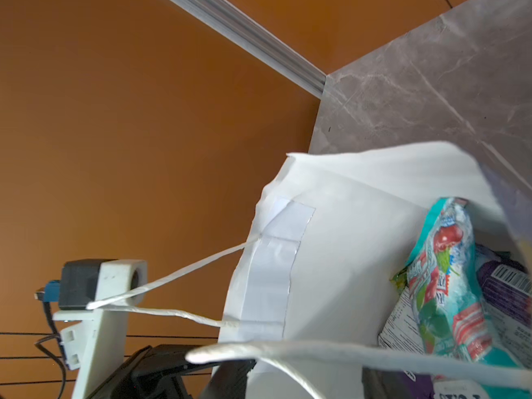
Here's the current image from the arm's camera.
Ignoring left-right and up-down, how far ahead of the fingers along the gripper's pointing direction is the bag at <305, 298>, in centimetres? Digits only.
12.2
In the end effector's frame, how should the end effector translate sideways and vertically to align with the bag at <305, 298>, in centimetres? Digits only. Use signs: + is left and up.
(-0.4, -9.4)
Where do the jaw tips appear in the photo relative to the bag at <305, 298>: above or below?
below
